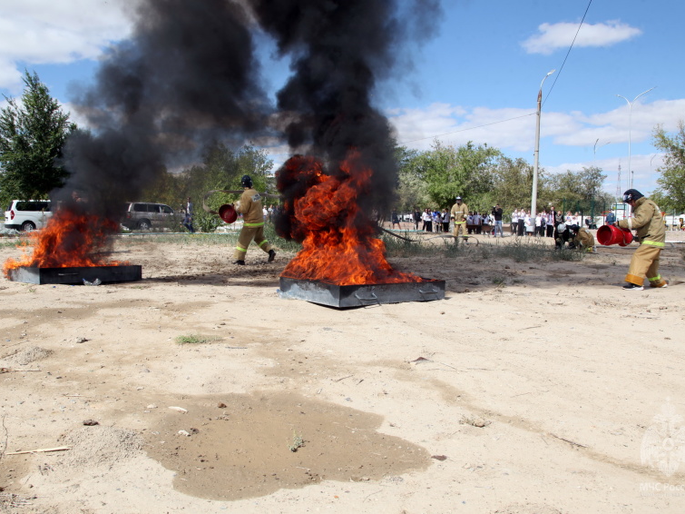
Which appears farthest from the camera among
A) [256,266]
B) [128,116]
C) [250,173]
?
[250,173]

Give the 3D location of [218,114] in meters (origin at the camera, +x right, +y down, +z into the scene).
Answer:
(-2.26, -2.58, 9.78)

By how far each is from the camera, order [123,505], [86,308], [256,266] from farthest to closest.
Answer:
[256,266], [86,308], [123,505]

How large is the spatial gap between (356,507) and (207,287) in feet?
23.1

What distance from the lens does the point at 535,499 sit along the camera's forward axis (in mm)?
2951

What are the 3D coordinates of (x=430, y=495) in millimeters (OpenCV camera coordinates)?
(494, 1337, 3008)

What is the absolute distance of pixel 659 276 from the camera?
9.96m

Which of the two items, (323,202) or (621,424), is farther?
(323,202)

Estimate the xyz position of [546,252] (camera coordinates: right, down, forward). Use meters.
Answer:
(5.82, -0.14, 15.24)

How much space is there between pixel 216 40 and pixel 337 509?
848cm

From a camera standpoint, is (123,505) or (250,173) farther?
(250,173)

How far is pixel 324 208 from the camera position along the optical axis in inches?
315

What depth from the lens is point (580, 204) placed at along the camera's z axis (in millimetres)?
31884

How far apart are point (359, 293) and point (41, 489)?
5029mm

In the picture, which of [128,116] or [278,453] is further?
[128,116]

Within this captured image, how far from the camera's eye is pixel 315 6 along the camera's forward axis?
859 cm

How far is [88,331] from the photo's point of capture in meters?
6.03

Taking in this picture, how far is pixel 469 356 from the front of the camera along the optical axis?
543 cm

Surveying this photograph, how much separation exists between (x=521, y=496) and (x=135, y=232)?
27077 mm

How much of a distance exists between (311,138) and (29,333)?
5.25m

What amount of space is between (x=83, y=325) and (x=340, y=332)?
2980mm

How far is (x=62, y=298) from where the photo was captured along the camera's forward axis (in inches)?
310

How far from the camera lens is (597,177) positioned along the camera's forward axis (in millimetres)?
51750
